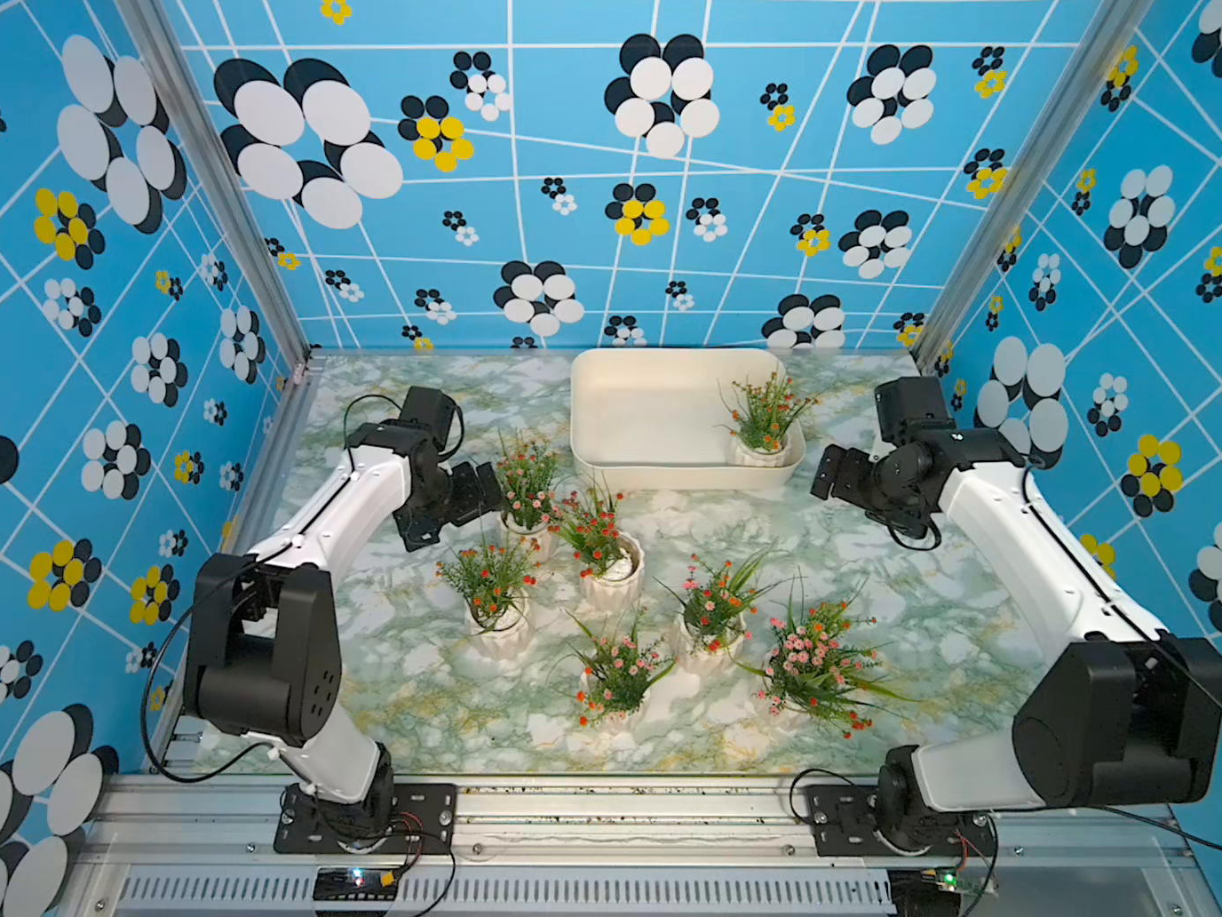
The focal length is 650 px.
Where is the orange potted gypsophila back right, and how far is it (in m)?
(765, 411), 0.997 m
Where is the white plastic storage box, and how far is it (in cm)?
(646, 421), 111.8 cm
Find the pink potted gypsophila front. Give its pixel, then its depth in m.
(619, 669), 0.736 m
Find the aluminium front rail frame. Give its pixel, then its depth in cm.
(526, 846), 74.5 cm
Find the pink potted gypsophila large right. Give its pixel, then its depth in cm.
(817, 665), 71.6 cm
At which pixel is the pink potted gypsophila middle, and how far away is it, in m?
(711, 628), 0.785 m
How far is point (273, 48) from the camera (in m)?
0.858
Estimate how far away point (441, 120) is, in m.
0.934
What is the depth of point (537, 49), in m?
0.865
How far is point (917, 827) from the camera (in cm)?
68.7
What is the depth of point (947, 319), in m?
1.180
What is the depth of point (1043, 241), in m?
0.967
